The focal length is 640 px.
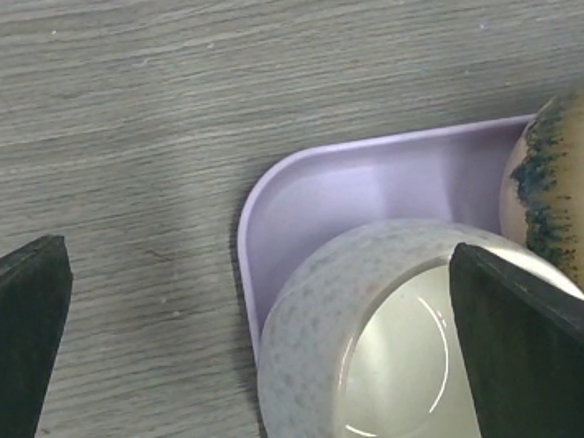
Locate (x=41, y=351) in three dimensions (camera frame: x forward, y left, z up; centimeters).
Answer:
(13.0, 5.1, -2.7)

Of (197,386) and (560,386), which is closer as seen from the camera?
(560,386)

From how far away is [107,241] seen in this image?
230 millimetres

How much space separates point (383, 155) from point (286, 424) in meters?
0.112

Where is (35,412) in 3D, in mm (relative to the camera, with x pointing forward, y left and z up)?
(128, 51, -38)

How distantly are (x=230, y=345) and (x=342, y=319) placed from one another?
88 millimetres

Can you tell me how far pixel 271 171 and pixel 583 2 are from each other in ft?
0.516

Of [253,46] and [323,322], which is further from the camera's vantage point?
[253,46]

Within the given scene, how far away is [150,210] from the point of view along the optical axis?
23.4 cm

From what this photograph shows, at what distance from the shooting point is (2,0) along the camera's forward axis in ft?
0.747

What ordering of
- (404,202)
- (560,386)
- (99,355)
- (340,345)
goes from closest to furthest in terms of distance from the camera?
1. (560,386)
2. (340,345)
3. (99,355)
4. (404,202)

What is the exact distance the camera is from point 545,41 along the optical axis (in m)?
0.268

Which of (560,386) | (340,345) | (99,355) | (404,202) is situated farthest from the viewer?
(404,202)

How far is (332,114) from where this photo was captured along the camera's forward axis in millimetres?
249

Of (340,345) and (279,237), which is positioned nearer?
(340,345)

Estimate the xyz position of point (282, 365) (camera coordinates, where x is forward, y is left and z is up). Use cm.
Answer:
(17.4, 0.3, -3.9)

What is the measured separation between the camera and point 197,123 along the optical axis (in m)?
0.239

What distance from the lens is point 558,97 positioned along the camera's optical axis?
0.695ft

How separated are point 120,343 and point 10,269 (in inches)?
4.64

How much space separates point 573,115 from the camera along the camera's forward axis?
19.8 centimetres

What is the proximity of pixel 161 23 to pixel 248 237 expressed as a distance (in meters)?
0.088

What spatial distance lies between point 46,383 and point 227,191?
11.8 centimetres

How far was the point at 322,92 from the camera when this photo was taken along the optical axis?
0.248 meters
